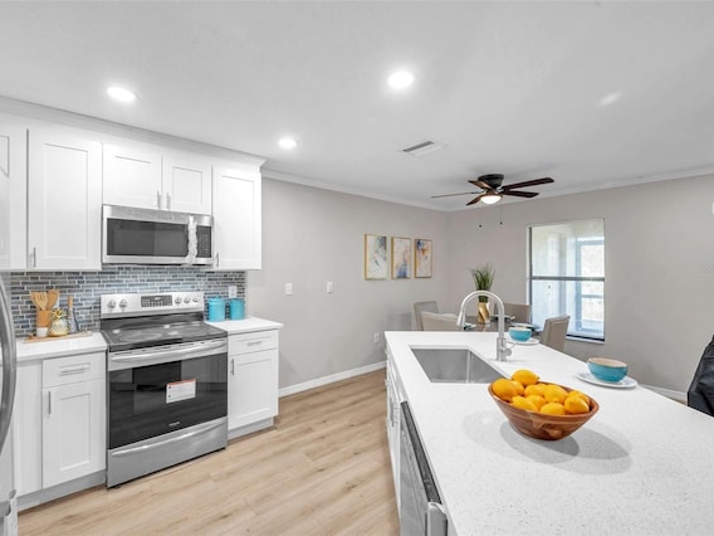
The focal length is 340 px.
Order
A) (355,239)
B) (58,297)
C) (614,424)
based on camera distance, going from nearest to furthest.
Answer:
(614,424)
(58,297)
(355,239)

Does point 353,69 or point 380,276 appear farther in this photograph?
point 380,276

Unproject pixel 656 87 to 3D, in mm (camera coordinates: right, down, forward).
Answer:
(1660, -1002, 1935)

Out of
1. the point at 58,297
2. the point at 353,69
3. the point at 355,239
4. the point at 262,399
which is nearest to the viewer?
the point at 353,69

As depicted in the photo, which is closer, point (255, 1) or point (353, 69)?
point (255, 1)

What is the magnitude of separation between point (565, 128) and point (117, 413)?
141 inches

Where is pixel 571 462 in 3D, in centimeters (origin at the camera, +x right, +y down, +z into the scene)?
(57, 52, 91)

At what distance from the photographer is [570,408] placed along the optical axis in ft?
3.13

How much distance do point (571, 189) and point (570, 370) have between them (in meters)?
3.40

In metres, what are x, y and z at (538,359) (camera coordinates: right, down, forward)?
(0.95, 0.48, 1.81)

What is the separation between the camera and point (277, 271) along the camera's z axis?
3494mm

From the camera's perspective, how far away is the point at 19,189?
75.6 inches

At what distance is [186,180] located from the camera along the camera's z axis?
2.58 meters

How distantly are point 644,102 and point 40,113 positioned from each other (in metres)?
3.69

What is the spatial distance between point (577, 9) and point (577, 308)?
3.89 meters

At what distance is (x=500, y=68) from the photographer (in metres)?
1.73

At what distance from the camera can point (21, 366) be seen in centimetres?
175

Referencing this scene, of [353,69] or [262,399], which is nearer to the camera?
[353,69]

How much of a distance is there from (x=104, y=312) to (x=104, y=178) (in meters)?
0.96

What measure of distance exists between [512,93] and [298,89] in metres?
1.23

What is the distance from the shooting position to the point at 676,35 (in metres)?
1.51

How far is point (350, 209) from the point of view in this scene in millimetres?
4176

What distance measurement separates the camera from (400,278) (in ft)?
15.8
